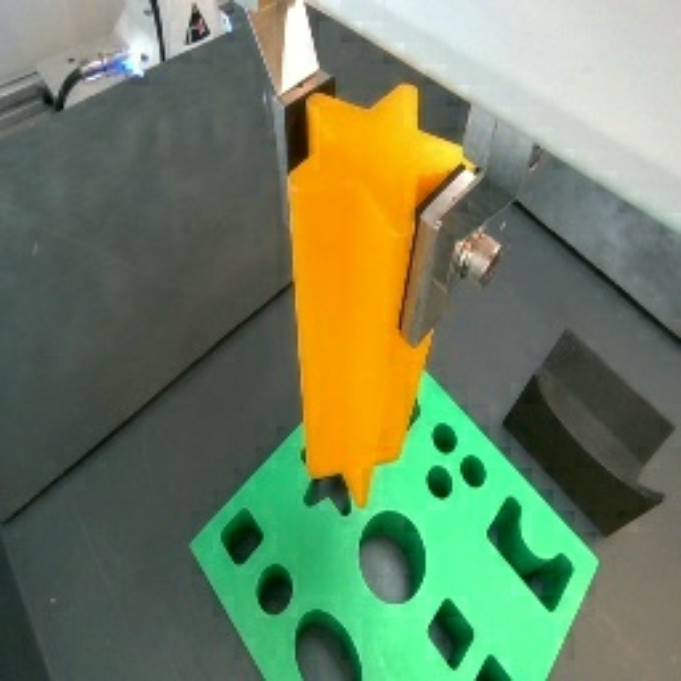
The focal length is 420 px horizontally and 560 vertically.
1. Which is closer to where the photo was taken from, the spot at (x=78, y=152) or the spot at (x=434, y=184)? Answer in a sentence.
Out of the spot at (x=78, y=152) and the spot at (x=434, y=184), closest to the camera is the spot at (x=434, y=184).
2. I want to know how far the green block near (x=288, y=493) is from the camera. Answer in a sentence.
Measured from the camera, the green block near (x=288, y=493) is 34.0 centimeters away.
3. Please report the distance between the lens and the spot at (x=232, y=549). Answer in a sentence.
The photo places the spot at (x=232, y=549) at a depth of 35.2 centimeters.
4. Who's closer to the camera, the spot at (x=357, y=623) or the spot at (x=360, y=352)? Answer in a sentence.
Checking the spot at (x=357, y=623) against the spot at (x=360, y=352), the one with less depth is the spot at (x=360, y=352).
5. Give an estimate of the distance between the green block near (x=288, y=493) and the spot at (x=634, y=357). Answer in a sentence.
The spot at (x=634, y=357) lies at a distance from the green block near (x=288, y=493) of about 42.3 centimeters.
